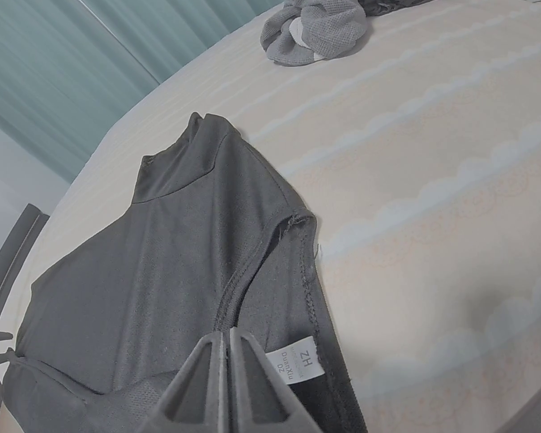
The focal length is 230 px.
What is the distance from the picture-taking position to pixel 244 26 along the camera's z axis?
0.870 meters

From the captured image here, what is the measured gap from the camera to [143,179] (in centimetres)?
30.0

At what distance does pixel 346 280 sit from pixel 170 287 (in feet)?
0.429

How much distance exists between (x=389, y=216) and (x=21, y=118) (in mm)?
2687

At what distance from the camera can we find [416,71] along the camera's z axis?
18.3 cm

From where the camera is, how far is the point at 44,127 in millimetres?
1378

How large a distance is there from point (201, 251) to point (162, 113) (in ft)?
1.807

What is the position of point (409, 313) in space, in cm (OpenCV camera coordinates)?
(6.7, 4.5, 10.0)

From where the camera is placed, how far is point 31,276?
1.414ft

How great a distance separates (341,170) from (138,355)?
0.206 meters

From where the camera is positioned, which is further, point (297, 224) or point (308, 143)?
point (308, 143)

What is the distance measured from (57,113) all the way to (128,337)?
7.340ft

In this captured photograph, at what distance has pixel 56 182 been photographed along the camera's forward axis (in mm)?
1785

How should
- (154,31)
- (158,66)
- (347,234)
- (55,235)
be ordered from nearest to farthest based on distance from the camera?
1. (347,234)
2. (55,235)
3. (154,31)
4. (158,66)

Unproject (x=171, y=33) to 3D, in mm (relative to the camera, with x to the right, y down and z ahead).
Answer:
(-554, -1132, 1097)

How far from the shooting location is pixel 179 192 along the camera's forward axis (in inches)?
9.62

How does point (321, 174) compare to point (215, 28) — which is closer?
point (321, 174)

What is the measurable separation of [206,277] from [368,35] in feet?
1.180

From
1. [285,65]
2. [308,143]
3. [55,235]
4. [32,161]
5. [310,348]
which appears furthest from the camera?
[32,161]

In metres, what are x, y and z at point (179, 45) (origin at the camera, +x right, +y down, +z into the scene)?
(-0.518, -1.079, 1.163)

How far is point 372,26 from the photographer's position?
275mm

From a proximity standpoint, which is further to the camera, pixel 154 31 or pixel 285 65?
pixel 154 31

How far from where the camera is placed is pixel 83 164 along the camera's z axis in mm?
1776
